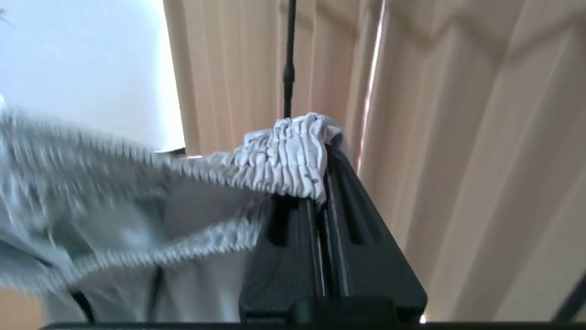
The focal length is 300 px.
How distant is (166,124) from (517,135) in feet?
6.33

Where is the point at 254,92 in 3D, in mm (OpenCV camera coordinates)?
(-166, -314, 1266)

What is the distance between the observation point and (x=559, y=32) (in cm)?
52.3

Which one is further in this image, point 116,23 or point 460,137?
point 116,23

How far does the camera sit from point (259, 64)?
117.8cm

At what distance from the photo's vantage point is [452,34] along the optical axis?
64.0 cm

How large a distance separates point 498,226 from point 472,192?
0.10 metres

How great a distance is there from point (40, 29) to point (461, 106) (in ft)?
6.17

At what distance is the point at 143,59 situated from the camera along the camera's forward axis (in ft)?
5.79

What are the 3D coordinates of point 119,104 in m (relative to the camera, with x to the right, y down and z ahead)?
(-1.050, -0.368, 1.776)

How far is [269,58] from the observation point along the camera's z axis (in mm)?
1111

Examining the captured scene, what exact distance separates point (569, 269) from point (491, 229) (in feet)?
0.52

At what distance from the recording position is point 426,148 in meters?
0.77

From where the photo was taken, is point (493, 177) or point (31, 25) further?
point (31, 25)

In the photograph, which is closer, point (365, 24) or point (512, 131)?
point (512, 131)

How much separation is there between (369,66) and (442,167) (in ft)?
1.09

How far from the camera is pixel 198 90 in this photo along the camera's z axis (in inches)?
65.72

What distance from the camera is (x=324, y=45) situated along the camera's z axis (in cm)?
92.0

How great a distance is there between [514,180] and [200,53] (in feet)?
4.61

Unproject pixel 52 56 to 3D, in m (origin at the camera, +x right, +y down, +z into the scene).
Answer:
(-1.238, -0.563, 1.499)

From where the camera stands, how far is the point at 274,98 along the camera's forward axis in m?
1.18

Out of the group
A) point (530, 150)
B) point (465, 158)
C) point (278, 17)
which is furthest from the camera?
point (278, 17)

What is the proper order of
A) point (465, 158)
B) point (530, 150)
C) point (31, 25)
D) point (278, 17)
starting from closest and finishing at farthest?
point (530, 150)
point (465, 158)
point (278, 17)
point (31, 25)
